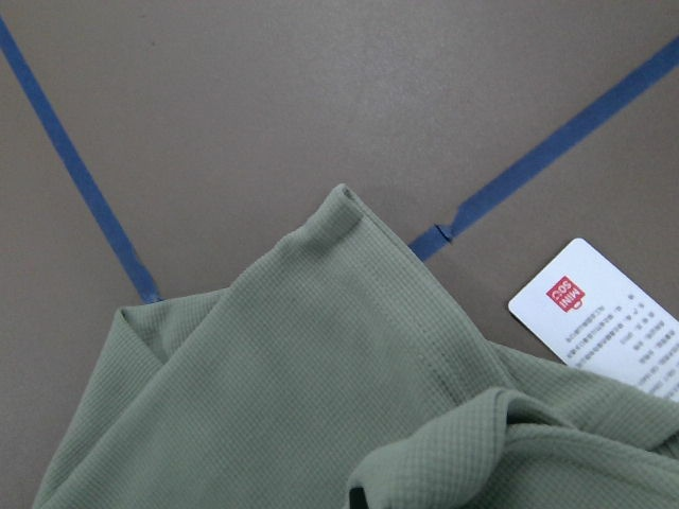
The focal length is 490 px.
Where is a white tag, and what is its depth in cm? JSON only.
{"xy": [595, 318], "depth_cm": 18.9}
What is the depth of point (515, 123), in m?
0.216
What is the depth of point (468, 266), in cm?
20.5
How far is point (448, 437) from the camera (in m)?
0.154
